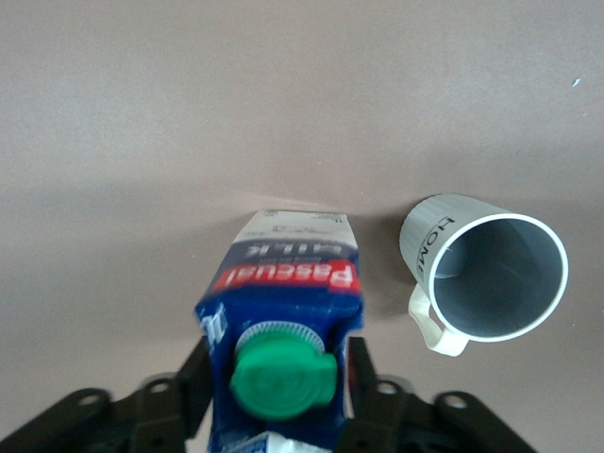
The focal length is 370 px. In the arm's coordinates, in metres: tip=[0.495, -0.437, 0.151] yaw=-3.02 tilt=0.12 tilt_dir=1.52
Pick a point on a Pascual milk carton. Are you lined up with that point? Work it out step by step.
Pascual milk carton: at (280, 320)
Going straight down, the gripper lands at: (282, 368)
Offset right in the picture ≈ 0.003 m
Offset up in the picture ≈ 0.037 m
Picture right, in the arm's axes = (cos(yaw), sin(yaw)) = (cos(-3.02), sin(-3.02)) = (-0.993, -0.121)
Picture up, in the arm's axes = (-sin(yaw), cos(yaw)) = (0.121, -0.993)
Move = offset right · picture right + offset up · picture up = 0.003 · (-0.993, -0.121) + 0.037 · (0.121, -0.993) = (0.001, -0.037) m
Target = tip + move = (0.495, -0.437) + (0.001, -0.037) = (0.496, -0.474) m
Length of the move = √(0.001² + (-0.037)²) = 0.037 m
Lined up (within 0.02 m)? 0.037 ≥ 0.02, so no
